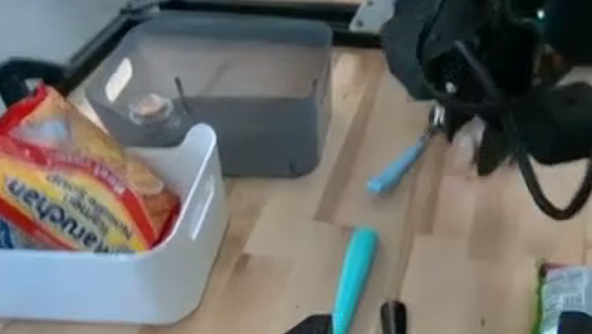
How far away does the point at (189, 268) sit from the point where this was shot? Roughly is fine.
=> 42 cm
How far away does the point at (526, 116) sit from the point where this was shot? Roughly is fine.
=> 34 cm
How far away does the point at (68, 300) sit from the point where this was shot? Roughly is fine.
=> 43 cm
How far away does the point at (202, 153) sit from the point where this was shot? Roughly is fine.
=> 49 cm
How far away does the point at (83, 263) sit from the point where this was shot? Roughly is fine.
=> 39 cm
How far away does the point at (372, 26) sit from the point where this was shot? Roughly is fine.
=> 70 cm
